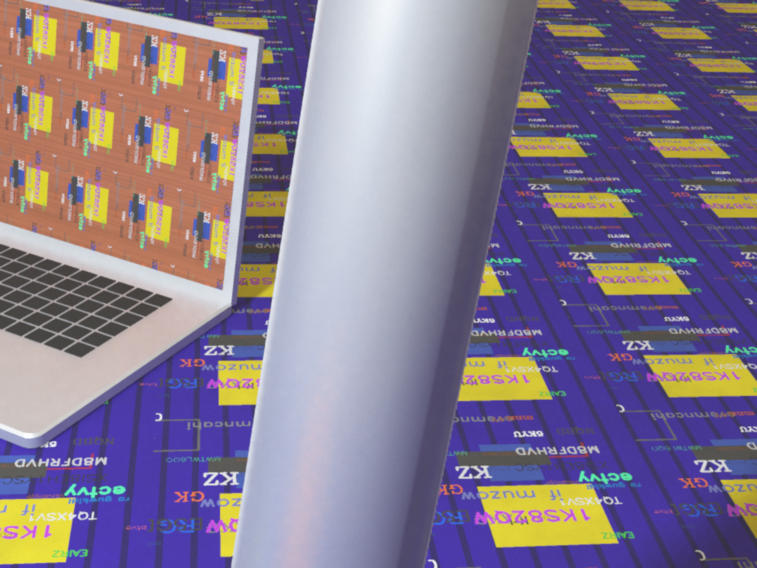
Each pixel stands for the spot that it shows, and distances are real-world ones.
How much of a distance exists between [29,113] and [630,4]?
49.36 inches

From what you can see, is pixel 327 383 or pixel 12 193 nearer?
pixel 327 383

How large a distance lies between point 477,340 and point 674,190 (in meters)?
0.416

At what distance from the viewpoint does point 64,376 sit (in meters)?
0.877

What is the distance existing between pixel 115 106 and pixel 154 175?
0.214ft

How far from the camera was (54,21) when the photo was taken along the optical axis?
1009 millimetres

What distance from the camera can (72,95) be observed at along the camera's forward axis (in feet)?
3.339

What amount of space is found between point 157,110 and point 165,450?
297mm

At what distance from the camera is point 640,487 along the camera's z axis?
2.677ft

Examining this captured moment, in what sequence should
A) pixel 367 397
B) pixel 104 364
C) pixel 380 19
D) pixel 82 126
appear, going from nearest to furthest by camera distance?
pixel 380 19 → pixel 367 397 → pixel 104 364 → pixel 82 126

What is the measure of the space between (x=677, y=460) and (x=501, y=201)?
45.3 cm

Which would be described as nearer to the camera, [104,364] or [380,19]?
[380,19]

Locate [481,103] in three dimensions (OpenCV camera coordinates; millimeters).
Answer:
(31, -54, 369)

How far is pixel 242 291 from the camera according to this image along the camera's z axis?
1.037m

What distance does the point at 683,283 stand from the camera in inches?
43.19

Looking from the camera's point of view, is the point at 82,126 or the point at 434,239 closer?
the point at 434,239

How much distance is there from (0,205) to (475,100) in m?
0.798

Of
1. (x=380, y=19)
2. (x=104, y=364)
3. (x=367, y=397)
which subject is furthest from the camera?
(x=104, y=364)

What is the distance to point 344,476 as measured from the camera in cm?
39.6

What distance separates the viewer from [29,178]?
105.8 cm

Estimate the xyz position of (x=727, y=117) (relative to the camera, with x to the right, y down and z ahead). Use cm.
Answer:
(43.0, -20.5, 152.5)

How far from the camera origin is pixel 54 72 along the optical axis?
102.1 centimetres

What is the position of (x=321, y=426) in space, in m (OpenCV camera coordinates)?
(-0.018, 0.045, 0.393)
